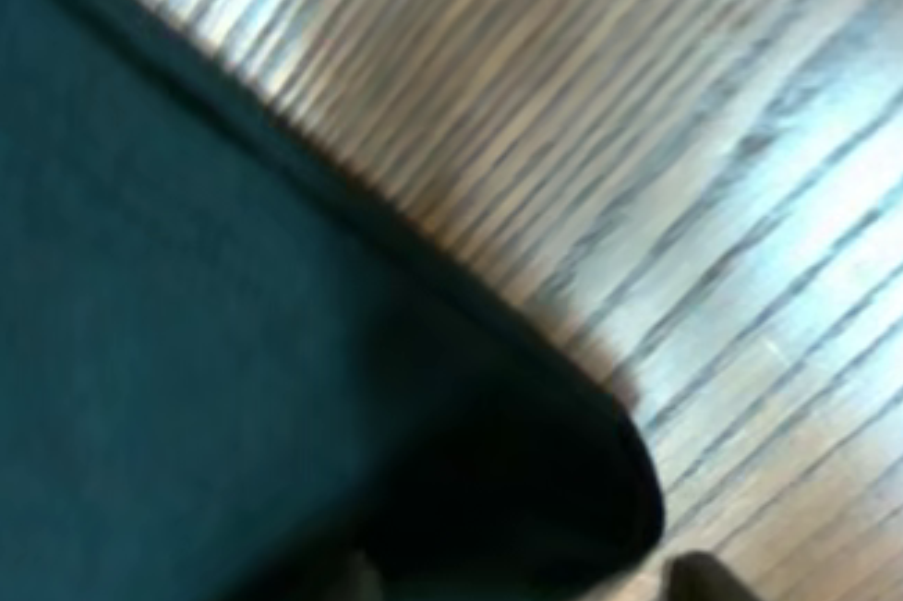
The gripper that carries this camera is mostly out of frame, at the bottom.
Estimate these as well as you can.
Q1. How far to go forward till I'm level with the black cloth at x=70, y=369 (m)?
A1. 0.054 m.

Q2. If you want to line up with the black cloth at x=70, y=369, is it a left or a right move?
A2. Left.

